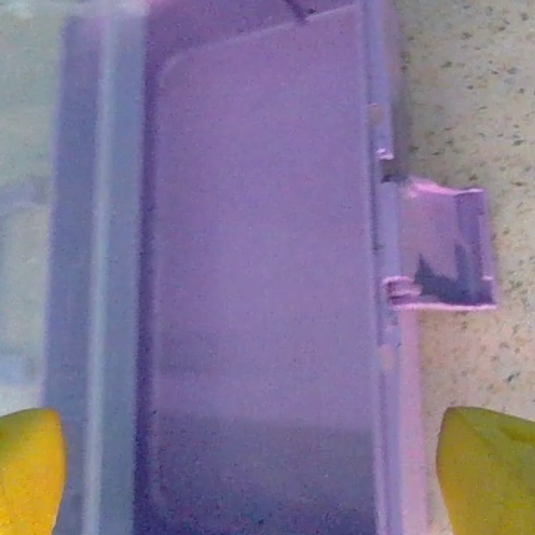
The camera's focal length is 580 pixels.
pointing line of jaws within 1.5 inches of the empty purple case at column 269, row 277
Write 1 for yes and 0 for no. -> 0
The empty purple case at column 269, row 277: still ahead of the fingertips after they advance 9.7 inches in the direction they face? Write 1 for yes and 0 for no. -> 0
